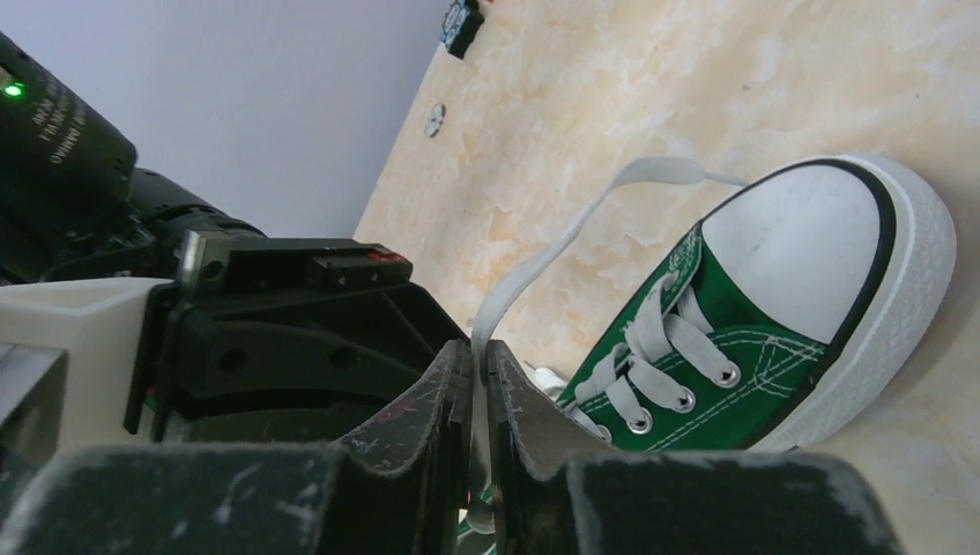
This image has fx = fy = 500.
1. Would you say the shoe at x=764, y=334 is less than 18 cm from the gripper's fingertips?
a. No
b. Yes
b
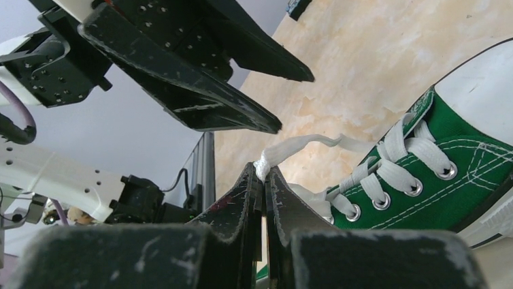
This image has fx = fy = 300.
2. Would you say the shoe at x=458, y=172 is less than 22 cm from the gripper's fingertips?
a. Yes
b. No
a
